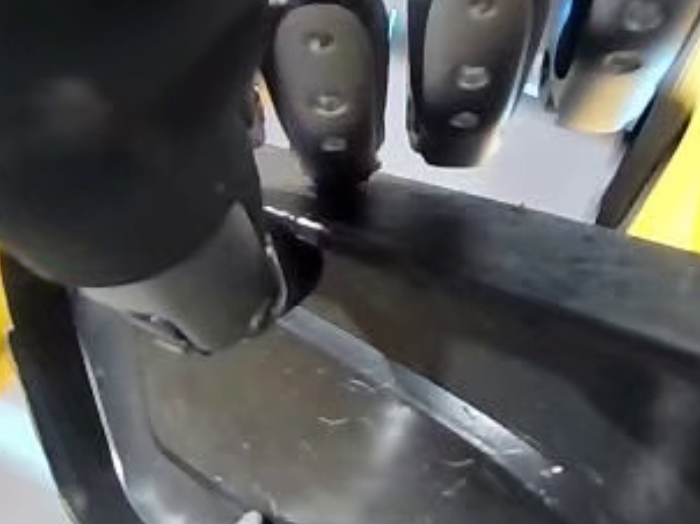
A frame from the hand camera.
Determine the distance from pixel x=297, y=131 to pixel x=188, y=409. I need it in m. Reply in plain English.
The actual distance between pixel x=297, y=131 and pixel x=188, y=409 is close to 0.111m.

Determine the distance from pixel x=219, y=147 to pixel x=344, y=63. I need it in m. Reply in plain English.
The actual distance between pixel x=219, y=147 and pixel x=344, y=63 is close to 0.033m.

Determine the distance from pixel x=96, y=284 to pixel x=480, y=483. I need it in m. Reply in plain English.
The actual distance between pixel x=96, y=284 and pixel x=480, y=483 is close to 0.079m.

